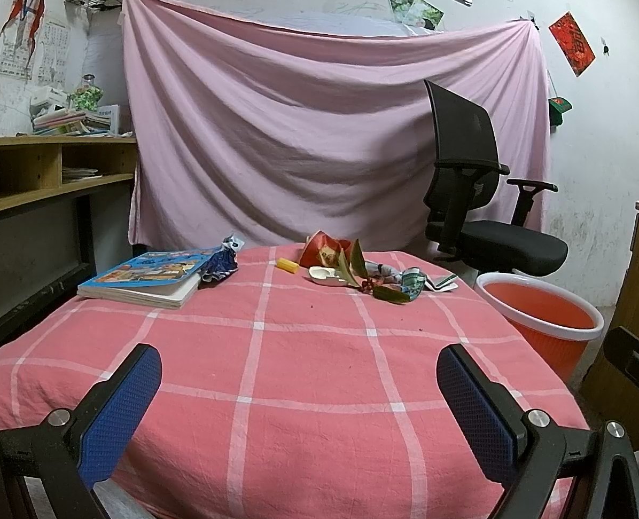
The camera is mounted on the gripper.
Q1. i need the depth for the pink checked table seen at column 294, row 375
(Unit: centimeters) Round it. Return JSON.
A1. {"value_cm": 24}

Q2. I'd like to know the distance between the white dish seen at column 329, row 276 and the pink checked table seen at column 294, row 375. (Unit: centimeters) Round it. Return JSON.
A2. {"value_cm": 21}

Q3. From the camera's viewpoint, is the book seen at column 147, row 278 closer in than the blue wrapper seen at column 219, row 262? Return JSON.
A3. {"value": true}

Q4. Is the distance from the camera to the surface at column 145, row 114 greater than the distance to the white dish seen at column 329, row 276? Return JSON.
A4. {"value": true}

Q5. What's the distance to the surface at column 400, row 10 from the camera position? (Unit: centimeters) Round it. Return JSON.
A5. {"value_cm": 107}

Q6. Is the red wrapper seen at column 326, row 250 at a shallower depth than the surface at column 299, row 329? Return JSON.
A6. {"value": false}

